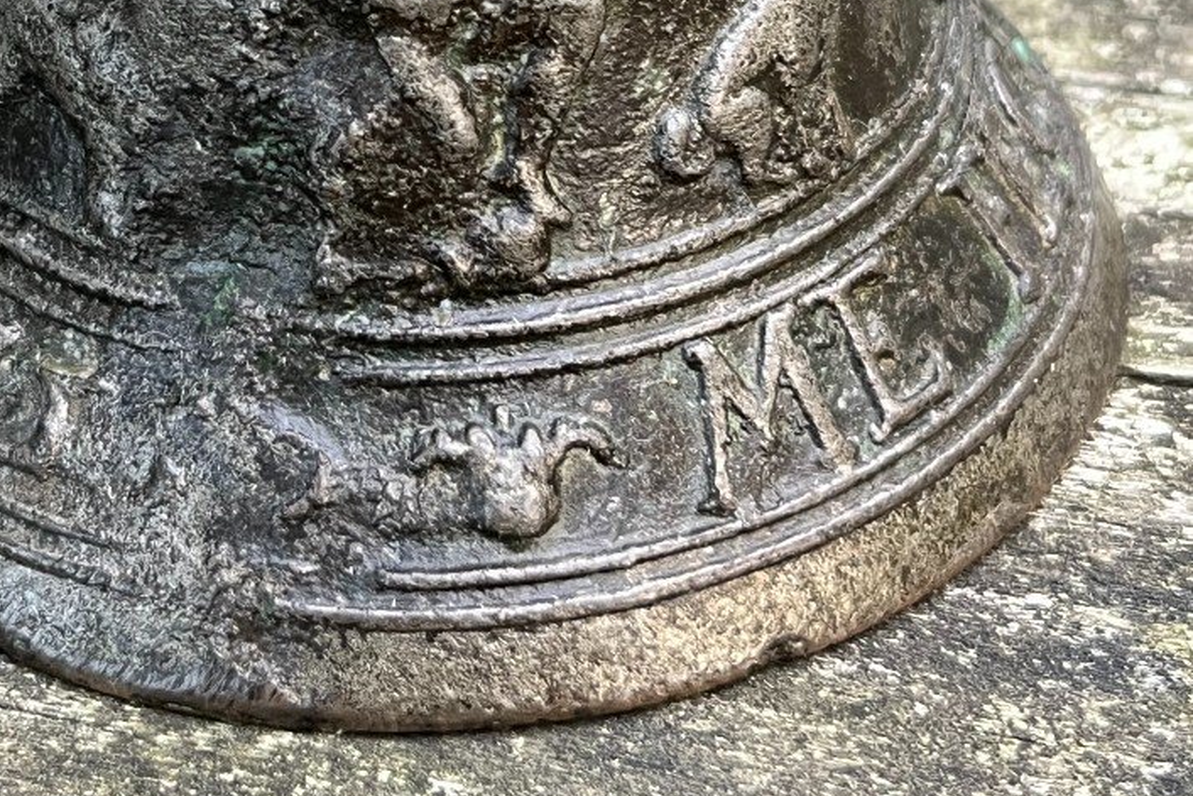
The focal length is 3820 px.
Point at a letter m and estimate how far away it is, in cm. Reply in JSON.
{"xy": [759, 401], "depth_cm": 19.9}
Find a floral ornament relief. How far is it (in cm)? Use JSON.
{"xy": [512, 467], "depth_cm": 19.3}
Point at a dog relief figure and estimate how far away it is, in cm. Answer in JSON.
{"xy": [776, 58], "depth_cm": 20.0}
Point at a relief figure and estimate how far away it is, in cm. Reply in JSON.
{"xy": [465, 5], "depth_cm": 19.3}
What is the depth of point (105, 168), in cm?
19.9
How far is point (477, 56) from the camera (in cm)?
19.4
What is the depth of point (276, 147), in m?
0.20
